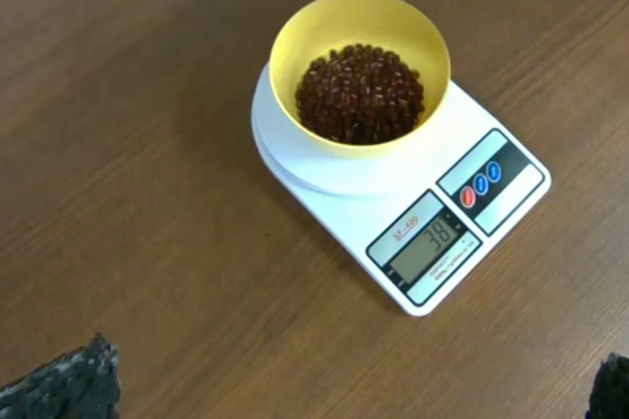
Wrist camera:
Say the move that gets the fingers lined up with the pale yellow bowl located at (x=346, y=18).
0 in left and 1 in up, then it's aligned.
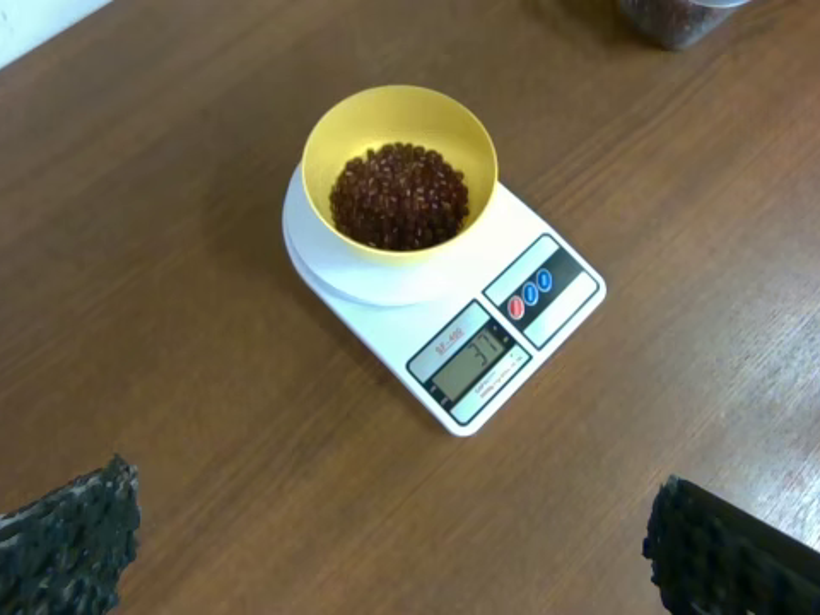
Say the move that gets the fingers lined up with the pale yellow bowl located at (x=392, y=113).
0 in left and 1 in up, then it's aligned.
